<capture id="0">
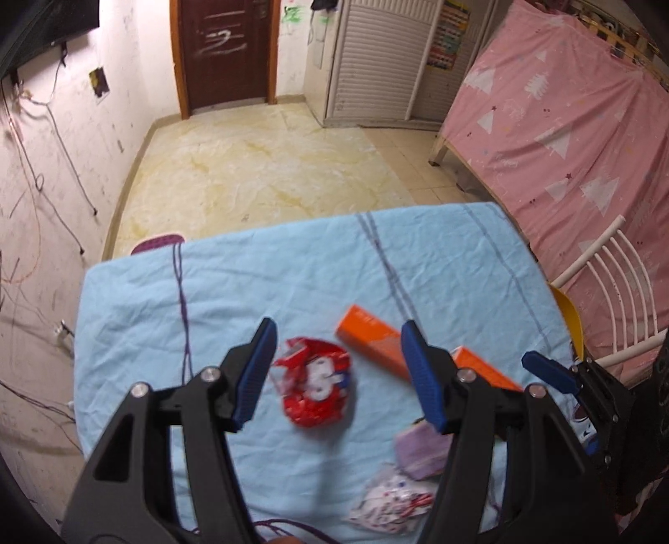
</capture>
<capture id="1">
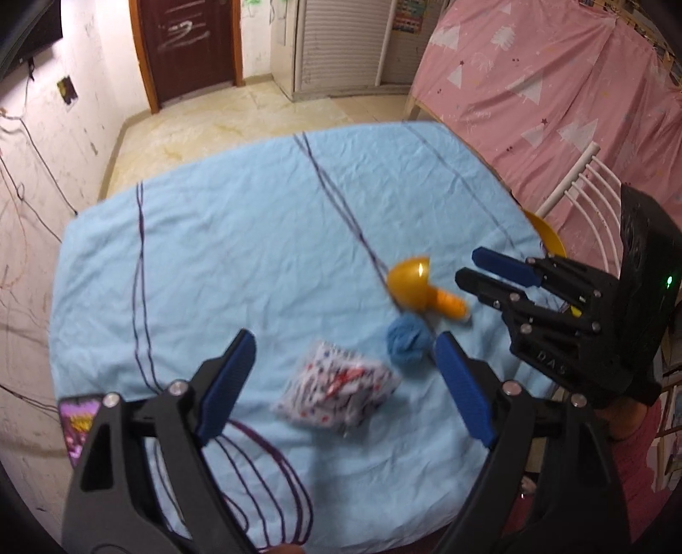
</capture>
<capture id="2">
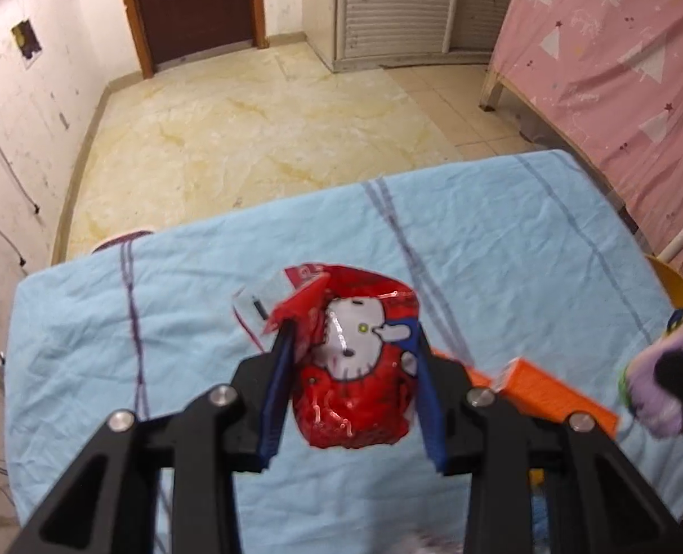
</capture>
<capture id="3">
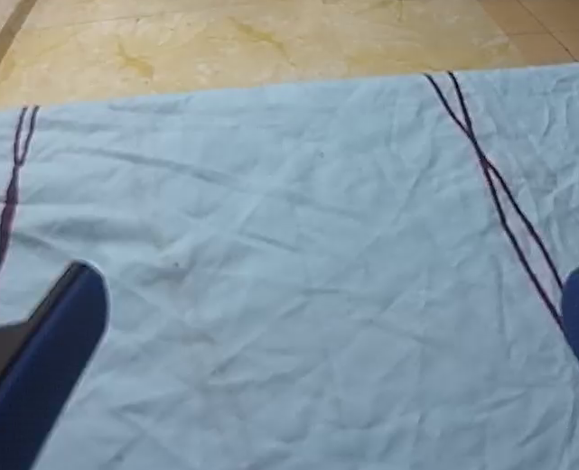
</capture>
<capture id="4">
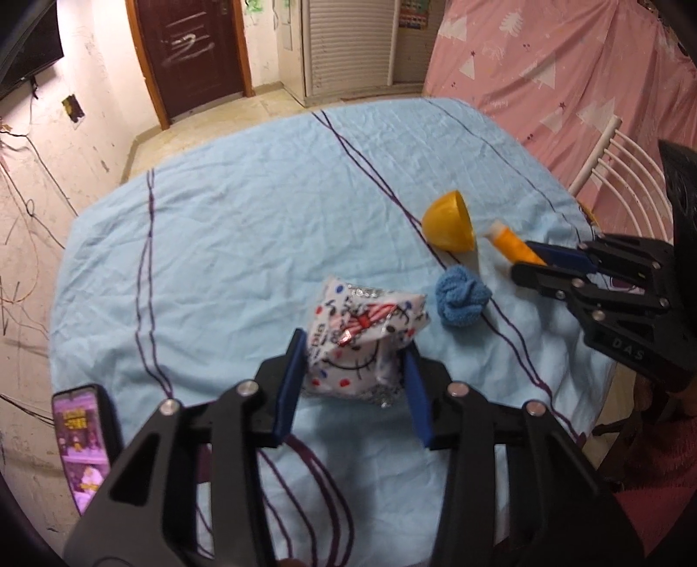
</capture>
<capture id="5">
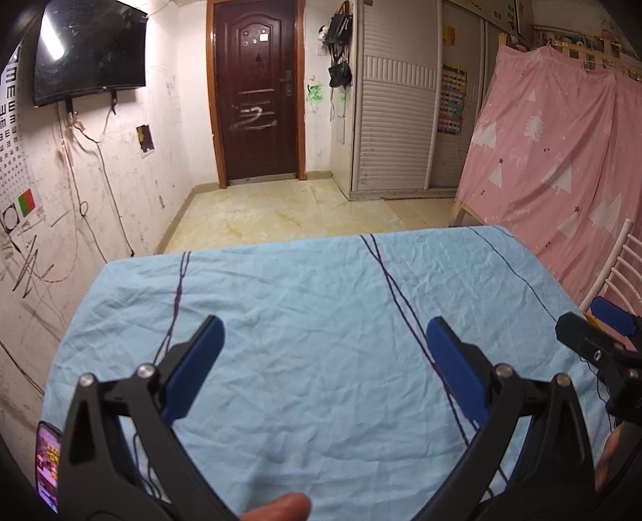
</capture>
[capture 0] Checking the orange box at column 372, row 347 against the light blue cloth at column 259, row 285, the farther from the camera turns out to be the light blue cloth.
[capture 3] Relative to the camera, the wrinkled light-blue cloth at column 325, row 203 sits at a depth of 8.3 inches.
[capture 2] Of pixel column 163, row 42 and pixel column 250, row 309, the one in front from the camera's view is pixel column 250, row 309.
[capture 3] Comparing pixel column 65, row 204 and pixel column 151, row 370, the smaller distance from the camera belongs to pixel column 151, row 370.
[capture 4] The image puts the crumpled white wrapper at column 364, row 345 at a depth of 3.8 inches.
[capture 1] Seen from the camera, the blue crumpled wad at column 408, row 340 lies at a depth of 6.2 inches.
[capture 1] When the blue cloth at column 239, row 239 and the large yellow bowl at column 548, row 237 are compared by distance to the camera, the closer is the blue cloth.
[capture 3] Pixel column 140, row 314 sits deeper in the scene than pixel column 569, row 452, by 1.5 inches.
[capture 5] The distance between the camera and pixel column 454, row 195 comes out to 88.8 inches.
